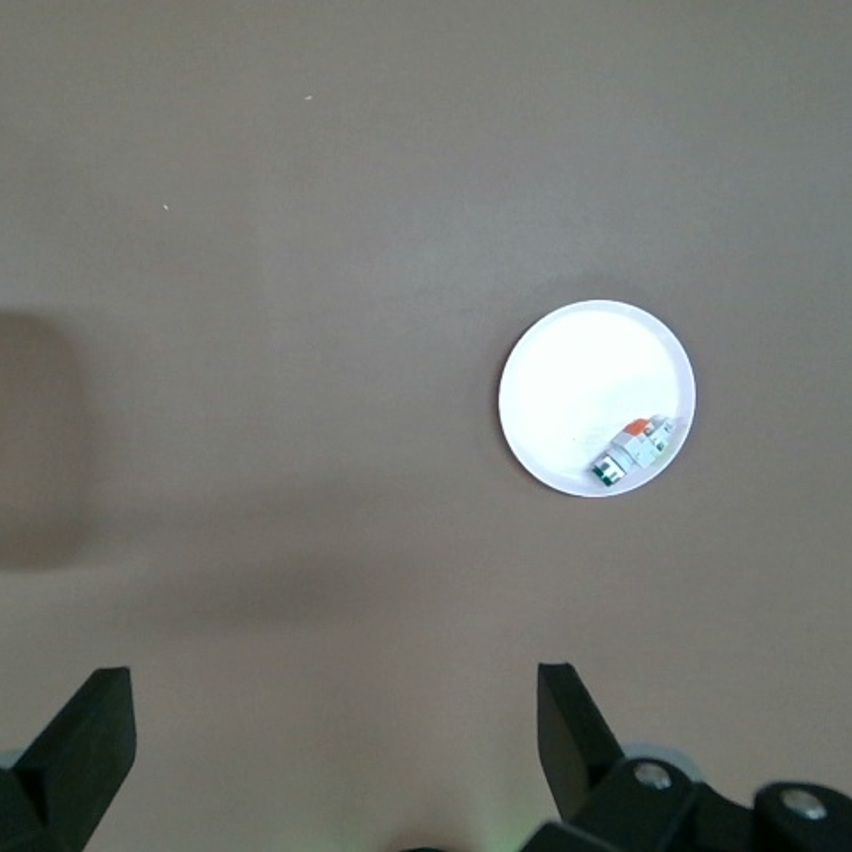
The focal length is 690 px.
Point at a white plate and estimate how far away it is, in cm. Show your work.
Location: (599, 364)
Edge pixels: (597, 300), (597, 496)
Apparent size = 496 - 300 = 196 px
Actual size: about 18.4 cm
Depth = focal length * actual size / apparent size = 690 * 18.4 / 196 = 64.8 cm
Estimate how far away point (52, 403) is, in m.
0.66
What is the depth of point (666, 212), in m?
0.64
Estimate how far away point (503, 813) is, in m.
0.70
